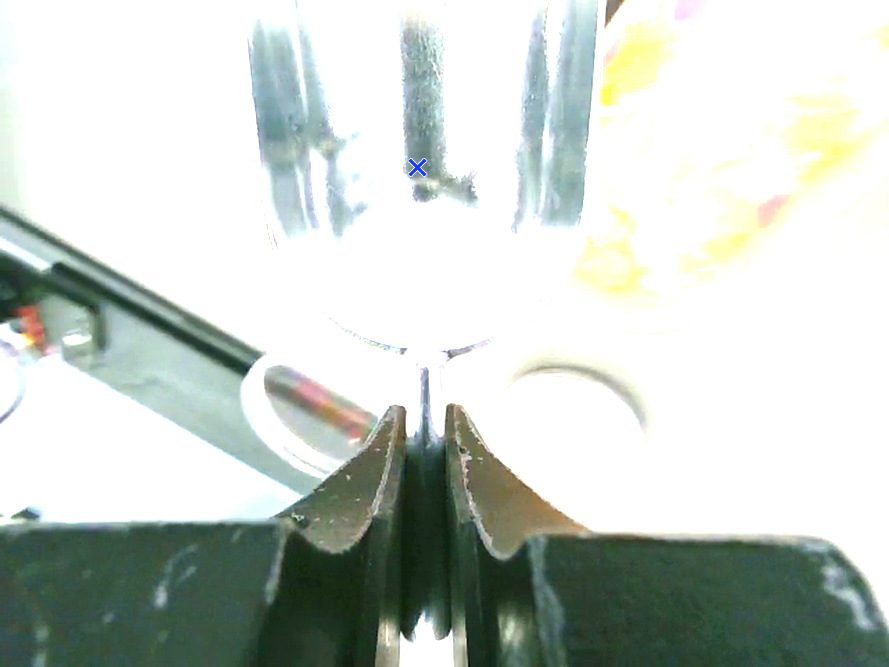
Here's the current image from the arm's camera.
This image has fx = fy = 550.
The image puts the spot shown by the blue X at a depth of 0.092 metres.
